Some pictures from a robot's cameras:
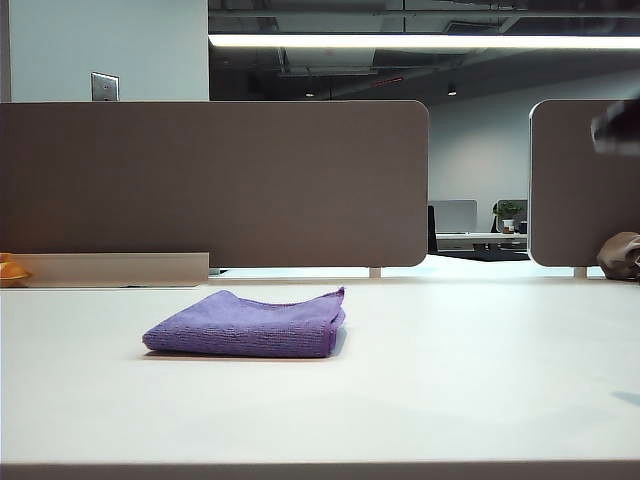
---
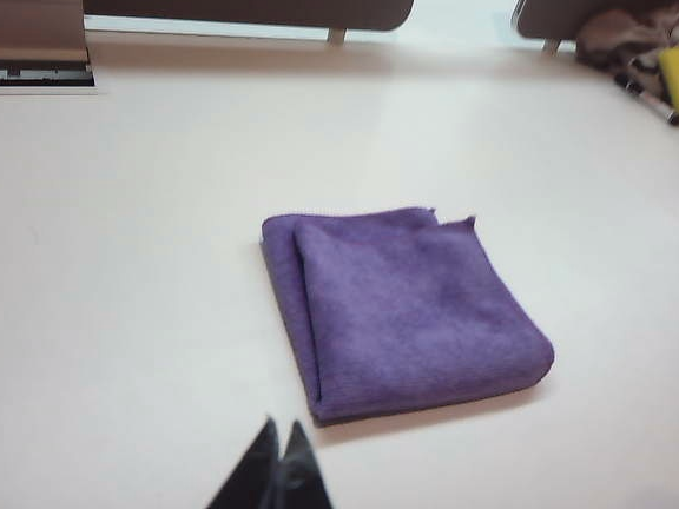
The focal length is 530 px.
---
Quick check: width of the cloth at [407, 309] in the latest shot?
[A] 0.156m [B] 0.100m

[A]

